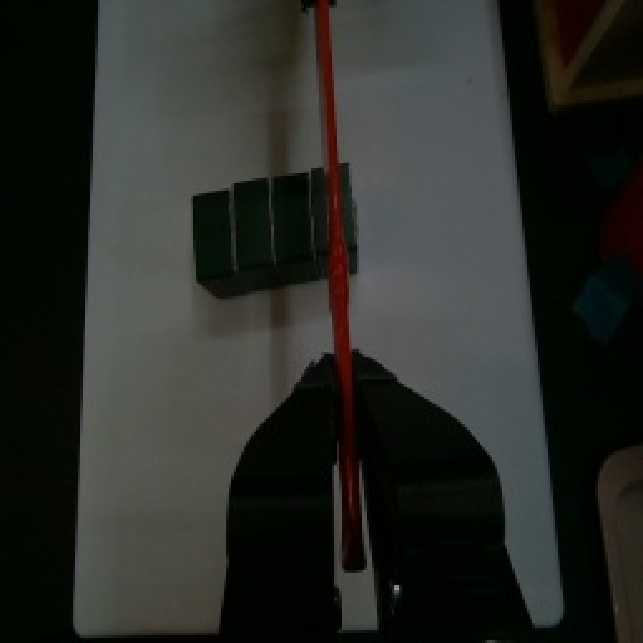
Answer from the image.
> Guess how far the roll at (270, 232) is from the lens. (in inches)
approximately 8 in
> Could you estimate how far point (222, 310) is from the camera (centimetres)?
approximately 24 cm
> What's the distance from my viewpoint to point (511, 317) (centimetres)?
approximately 23 cm
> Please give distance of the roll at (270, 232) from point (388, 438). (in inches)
approximately 5 in
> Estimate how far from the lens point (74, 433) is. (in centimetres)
approximately 24 cm
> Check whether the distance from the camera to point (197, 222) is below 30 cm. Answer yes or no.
yes
